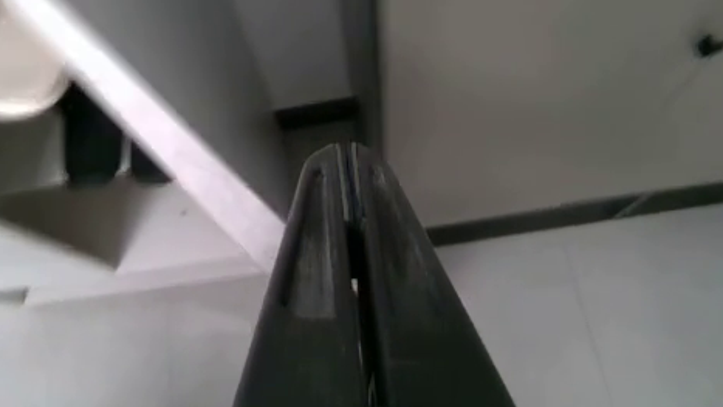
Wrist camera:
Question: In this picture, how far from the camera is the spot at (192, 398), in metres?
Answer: about 0.937 metres

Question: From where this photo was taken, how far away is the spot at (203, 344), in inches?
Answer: about 37.5 inches

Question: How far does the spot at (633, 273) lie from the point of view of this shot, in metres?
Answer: about 0.987 metres

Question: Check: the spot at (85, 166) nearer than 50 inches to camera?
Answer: yes

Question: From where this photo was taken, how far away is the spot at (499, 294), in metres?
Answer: about 0.975 metres

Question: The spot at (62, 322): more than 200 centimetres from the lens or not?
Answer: no

